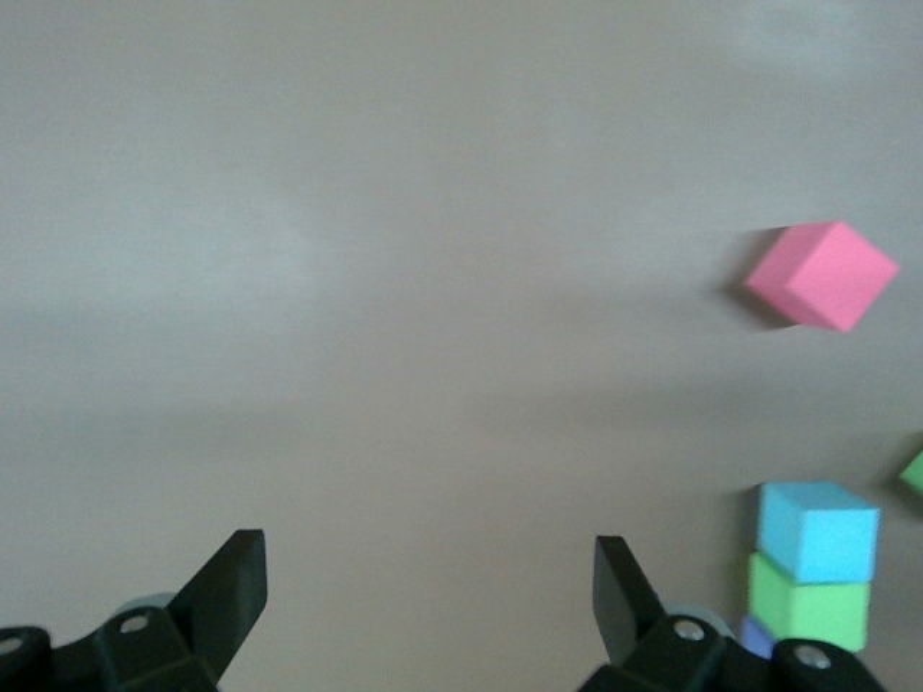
Compared with the jaws, is the light blue block at [818, 529] on the left or the right?
Answer:
right
What's the fingertip-to-target distance if the target is the green block at [796, 611]? I need it in centimetres. Just the number.
Answer:
41.1
State the gripper-frame displacement from the fingertips to the red-pink block at [822, 274]. I need it in centimetres. Just the number. Use signs: + is right and up and forward.
Answer:
27.2, 9.8, 25.3
Determine the axial distance between the fingertips and the light blue block at [818, 529]. I need it in centimetres. Just the number.
Answer:
26.0
